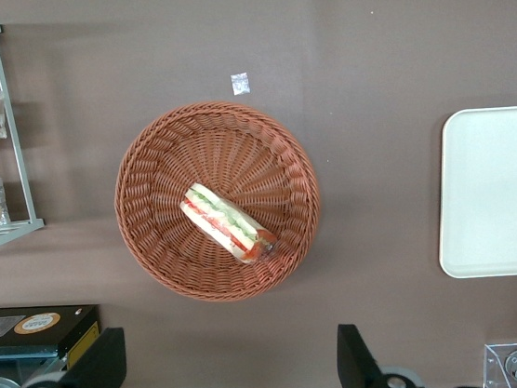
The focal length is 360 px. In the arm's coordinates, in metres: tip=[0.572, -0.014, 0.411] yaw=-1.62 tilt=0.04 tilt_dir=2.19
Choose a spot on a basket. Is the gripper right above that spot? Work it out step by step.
Basket: at (222, 146)
Spot straight below the gripper: (254, 183)
Error right in the image ≈ -0.047 m
Error up in the image ≈ 0.058 m
Image right, in the arm's axes = (cos(yaw), sin(yaw)) = (cos(-1.62), sin(-1.62)) = (-0.049, -0.999)
Image up, in the arm's axes = (-sin(yaw), cos(yaw)) = (0.999, -0.049)
Move = error right · image right + error up · image up = -0.047 · (-0.049, -0.999) + 0.058 · (0.999, -0.049) = (0.060, 0.044) m
Goal = tip + move = (0.572, -0.014) + (0.060, 0.044) = (0.632, 0.030) m
Length of the move = √(0.060² + 0.044²) = 0.074 m
Lined up (within 0.02 m)? 0.074 ≥ 0.02, so no
